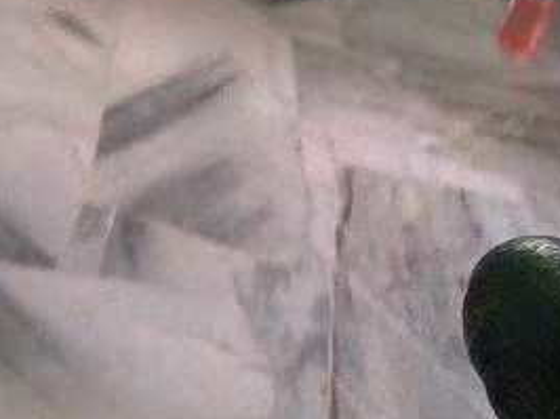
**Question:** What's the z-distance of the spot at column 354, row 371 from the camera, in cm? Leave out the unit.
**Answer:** 108.4

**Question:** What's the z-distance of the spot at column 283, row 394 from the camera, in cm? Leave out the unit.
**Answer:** 102.5

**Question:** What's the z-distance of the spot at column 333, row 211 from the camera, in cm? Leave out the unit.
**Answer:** 128.7

